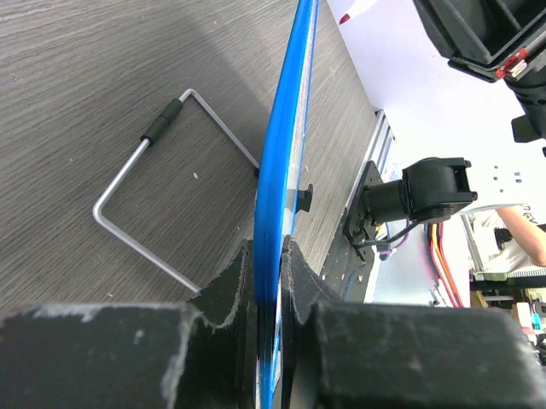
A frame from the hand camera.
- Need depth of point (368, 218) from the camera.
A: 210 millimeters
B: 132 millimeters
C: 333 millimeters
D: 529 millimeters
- D: 529 millimeters
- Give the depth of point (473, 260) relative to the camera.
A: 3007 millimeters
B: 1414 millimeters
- B: 1414 millimeters
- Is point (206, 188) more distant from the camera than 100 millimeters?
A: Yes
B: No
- A: Yes
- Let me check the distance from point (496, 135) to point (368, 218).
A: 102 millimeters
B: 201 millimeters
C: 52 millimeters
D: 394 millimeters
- D: 394 millimeters
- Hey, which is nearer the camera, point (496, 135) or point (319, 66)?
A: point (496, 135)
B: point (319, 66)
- B: point (319, 66)
